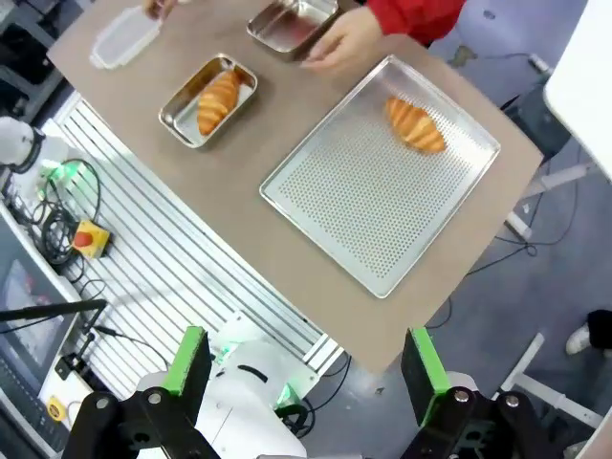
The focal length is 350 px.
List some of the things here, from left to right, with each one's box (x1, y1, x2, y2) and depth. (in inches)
red emergency stop button: [73, 231, 93, 248]; 26.8 in
rectangular metal container: [159, 54, 257, 148]; 25.5 in
croissant: [197, 71, 240, 136]; 24.2 in
rectangular metal container: [247, 0, 339, 60]; 26.3 in
perforated metal tray: [260, 55, 500, 298]; 25.0 in
croissant: [385, 98, 446, 154]; 23.7 in
white shoe: [566, 324, 590, 355]; 53.8 in

